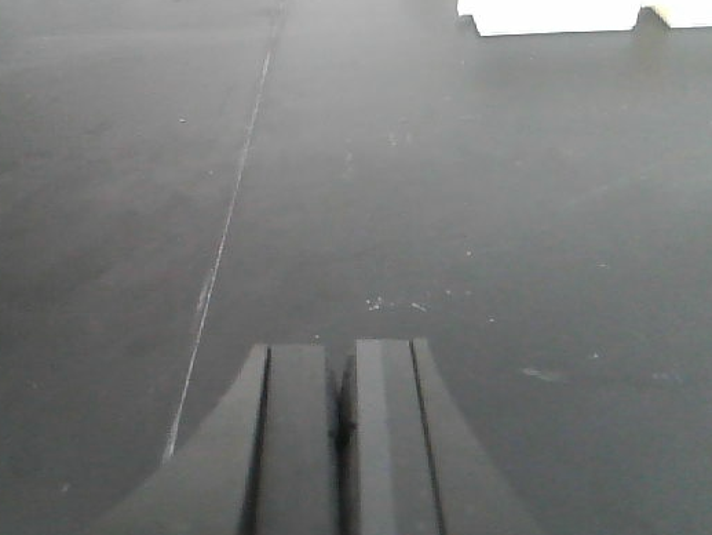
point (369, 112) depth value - 0.482 m
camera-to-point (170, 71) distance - 0.548 m
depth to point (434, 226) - 0.377 m
